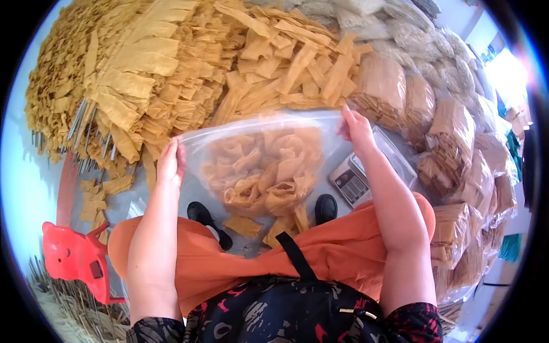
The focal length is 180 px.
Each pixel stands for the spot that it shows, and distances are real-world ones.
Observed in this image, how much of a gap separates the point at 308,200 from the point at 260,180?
0.410m

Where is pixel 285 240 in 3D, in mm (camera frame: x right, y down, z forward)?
(41, 183, 417)

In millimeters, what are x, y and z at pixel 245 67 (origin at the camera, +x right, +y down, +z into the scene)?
(-118, -520, 788)

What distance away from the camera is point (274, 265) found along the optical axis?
0.337m

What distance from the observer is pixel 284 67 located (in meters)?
0.814

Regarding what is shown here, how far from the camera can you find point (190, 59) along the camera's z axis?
55.0 cm

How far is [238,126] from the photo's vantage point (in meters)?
0.399

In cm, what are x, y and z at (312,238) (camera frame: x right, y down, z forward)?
(10.6, 16.9, 39.1)

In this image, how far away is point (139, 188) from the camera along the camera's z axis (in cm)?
73.6

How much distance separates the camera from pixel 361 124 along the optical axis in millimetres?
340

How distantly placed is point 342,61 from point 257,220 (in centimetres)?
91.8

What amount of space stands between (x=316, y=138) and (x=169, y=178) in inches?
13.02

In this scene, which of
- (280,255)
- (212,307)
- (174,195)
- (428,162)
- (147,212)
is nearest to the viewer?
(212,307)

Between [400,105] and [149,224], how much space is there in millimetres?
1023

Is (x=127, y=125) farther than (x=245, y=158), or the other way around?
(x=127, y=125)

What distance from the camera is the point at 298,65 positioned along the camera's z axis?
0.759m

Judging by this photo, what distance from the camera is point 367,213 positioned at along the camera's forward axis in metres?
0.357

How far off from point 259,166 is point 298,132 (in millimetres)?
130

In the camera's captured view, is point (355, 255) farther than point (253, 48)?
No

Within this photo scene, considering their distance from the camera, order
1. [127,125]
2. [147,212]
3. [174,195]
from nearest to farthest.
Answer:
[147,212] → [174,195] → [127,125]

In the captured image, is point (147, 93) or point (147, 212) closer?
point (147, 212)

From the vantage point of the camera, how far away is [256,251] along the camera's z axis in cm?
66.9

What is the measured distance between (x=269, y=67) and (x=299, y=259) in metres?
0.849
